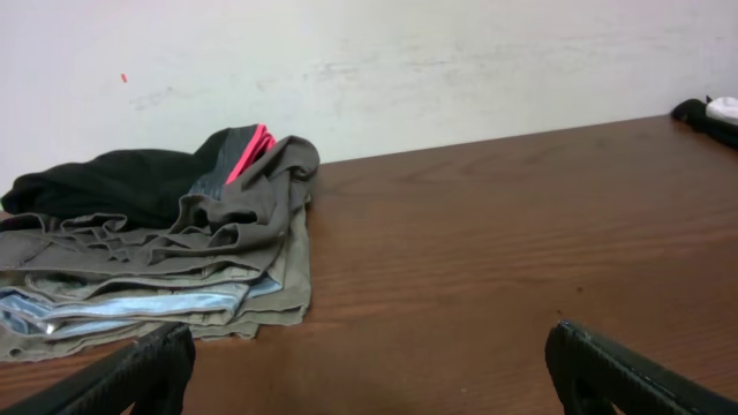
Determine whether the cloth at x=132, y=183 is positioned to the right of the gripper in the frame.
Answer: no
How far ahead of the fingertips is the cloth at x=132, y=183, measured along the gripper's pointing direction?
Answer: 295 millimeters
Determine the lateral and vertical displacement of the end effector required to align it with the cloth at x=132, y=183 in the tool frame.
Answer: 256 millimeters left / 79 millimeters down
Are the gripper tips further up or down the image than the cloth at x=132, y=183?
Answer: down
